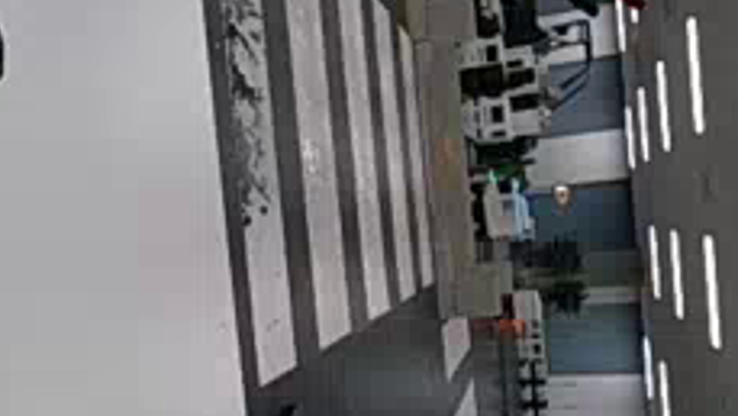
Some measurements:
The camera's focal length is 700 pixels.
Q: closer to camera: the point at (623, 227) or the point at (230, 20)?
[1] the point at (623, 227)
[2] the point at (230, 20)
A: [2]
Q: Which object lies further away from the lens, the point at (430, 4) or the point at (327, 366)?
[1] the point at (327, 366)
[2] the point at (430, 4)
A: [2]
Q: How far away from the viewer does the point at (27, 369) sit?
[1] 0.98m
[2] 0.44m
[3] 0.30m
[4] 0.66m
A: [2]
